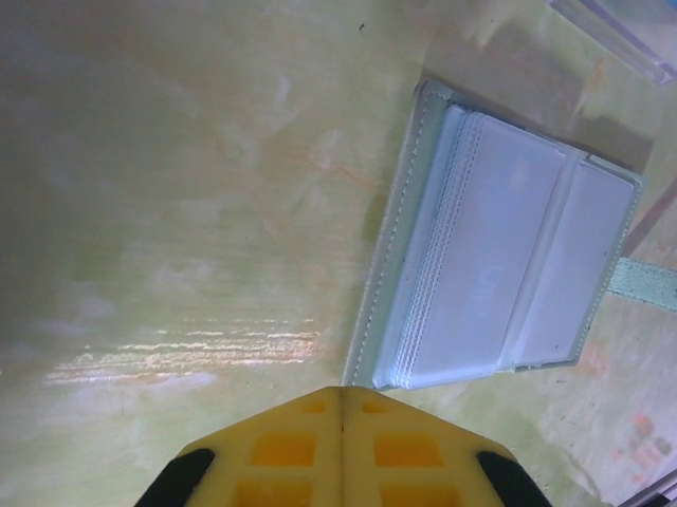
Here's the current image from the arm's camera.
Q1. When you look at this photo, can you tell me which of the two, the point at (235, 410) or the point at (483, 342), is positioned farther away from the camera that took it? Answer in a sentence.
A1. It would be the point at (483, 342).

Q2. depth of the point at (511, 106)
A rough figure will do. Answer in a sentence.
A2. It's 0.15 metres away.

Q3. what depth is the point at (141, 225) at
A rough figure will do. Answer in a sentence.
A3. It's about 0.10 metres away.

Q4. Please give distance of the point at (279, 268) from the point at (141, 225). A rough figure will do. Tell me briefly.
A4. Best guess: 0.04 metres.

Q5. hey which is further back, the point at (279, 268) or the point at (98, 292)
Answer in a sentence.
A5. The point at (279, 268) is deeper.

Q6. What is the distance between the point at (458, 411) and the point at (511, 106), measured point to point? A rough figure will do. Tell me briefly.
A6. Close to 0.13 metres.

Q7. Estimate how far from the lens the point at (458, 411) is. A rough figure will do. Tell me briefly.
A7. Approximately 0.19 metres.

